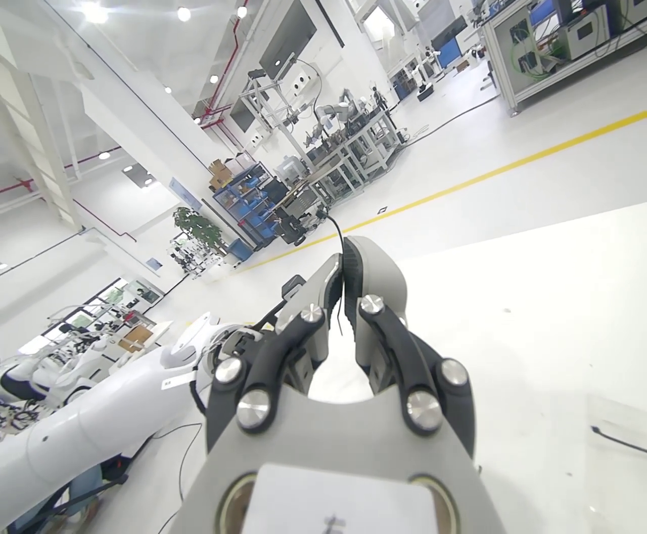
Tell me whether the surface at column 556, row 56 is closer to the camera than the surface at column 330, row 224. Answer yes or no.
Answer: Yes
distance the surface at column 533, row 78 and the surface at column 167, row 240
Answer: 764 cm
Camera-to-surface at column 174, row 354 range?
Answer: 31 cm
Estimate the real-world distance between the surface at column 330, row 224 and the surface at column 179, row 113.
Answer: 358 cm
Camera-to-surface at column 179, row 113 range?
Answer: 419 cm
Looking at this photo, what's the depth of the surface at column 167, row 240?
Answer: 593 cm
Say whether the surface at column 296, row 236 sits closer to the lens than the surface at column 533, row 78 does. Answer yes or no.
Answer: No
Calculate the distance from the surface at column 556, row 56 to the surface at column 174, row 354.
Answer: 353 cm
